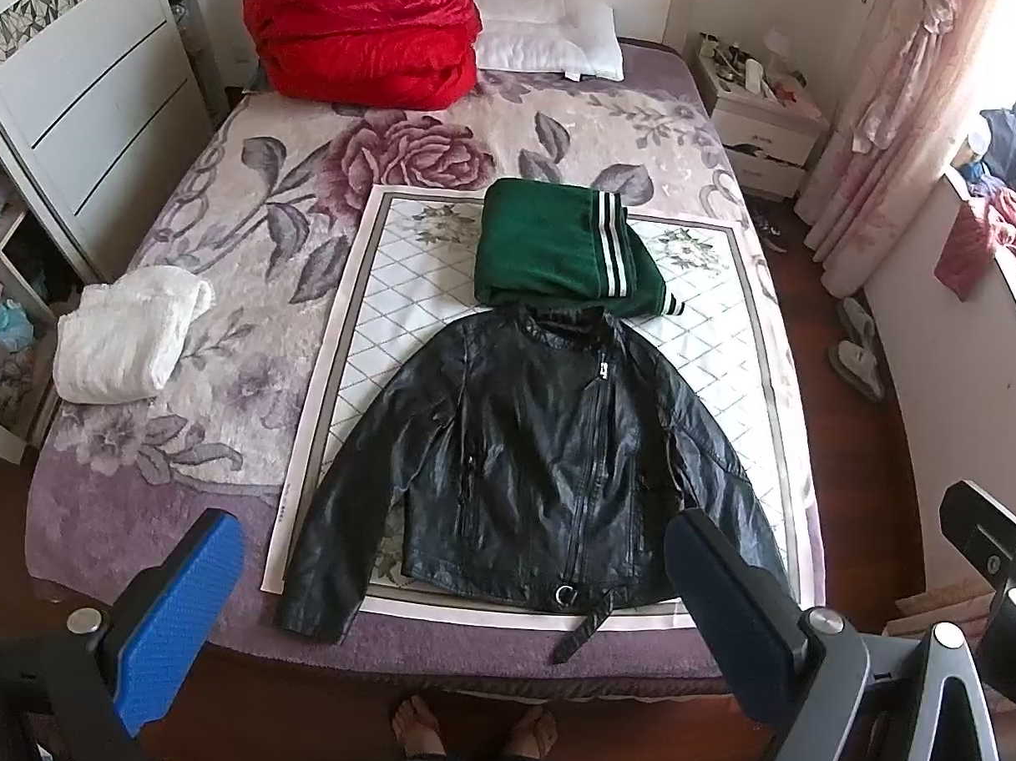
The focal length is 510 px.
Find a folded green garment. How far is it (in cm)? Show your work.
Position in the image: (555, 250)
Edge pixels: (478, 239), (651, 256)
Apparent span = √((651 - 478)² + (256 - 239)²) = 174 px
Real span ≈ 32.8 cm
Distance from the camera = focal length × real span / apparent span = 510 × 32.8 / 174 = 96.1 cm
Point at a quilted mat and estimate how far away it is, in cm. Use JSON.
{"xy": [363, 330], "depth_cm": 90.9}
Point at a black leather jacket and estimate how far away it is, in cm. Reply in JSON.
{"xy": [531, 454], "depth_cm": 77.5}
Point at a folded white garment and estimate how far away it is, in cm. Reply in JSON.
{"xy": [130, 334], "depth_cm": 82.2}
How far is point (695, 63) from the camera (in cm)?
156.7
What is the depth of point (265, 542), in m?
0.717
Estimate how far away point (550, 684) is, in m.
0.613
